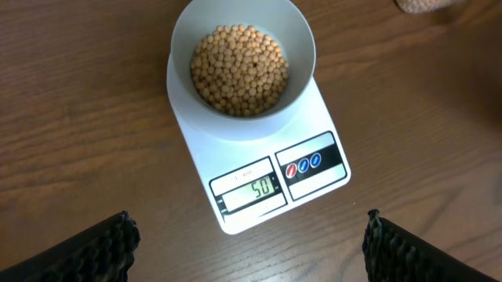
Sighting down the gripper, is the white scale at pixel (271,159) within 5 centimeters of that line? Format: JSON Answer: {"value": false}
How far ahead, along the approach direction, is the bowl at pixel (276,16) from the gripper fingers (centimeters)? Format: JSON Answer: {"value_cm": 19.0}
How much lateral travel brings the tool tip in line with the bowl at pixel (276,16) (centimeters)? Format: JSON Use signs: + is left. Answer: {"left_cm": -2.2}
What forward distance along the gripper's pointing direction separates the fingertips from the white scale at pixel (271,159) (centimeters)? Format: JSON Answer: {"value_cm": 15.9}
